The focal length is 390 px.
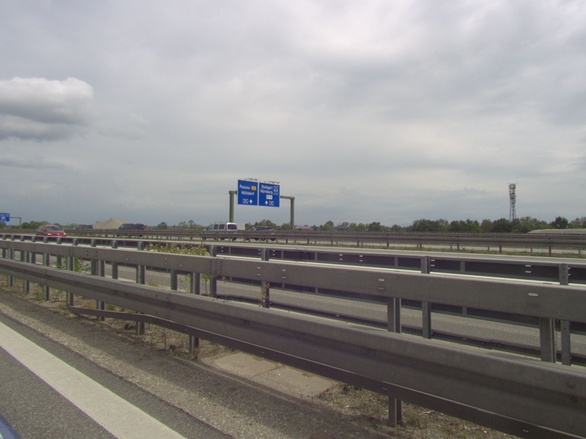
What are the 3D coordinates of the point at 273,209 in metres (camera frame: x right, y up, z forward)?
(-3.39, 1.70, 69.48)

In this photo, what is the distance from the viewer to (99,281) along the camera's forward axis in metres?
10.8

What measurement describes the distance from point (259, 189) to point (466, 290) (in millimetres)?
59028

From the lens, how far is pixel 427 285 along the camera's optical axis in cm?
975

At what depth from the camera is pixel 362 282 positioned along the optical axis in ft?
34.5

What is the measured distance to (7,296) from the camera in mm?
8838

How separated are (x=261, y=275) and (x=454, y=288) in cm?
549

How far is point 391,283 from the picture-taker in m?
10.3

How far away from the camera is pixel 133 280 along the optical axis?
37.7 feet

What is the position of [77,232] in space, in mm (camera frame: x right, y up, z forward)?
(-29288, -1766, 53564)

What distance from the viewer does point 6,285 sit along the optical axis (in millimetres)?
9992

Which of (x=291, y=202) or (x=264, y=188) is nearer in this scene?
(x=264, y=188)

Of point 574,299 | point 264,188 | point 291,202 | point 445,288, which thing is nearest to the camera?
point 574,299

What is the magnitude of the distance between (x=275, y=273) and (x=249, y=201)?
2091 inches

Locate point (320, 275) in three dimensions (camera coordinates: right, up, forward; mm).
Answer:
(860, -1682, 12163)

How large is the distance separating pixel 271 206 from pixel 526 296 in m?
61.6

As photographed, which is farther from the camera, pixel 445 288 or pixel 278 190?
pixel 278 190

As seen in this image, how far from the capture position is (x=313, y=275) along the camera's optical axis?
12.0 metres

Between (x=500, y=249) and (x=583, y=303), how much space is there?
38.9 feet

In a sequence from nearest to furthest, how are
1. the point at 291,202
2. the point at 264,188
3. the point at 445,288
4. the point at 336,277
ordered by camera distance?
1. the point at 445,288
2. the point at 336,277
3. the point at 264,188
4. the point at 291,202

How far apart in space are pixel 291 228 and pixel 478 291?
212 ft

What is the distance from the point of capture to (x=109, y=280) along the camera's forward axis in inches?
430

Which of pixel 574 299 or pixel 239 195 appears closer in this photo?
pixel 574 299
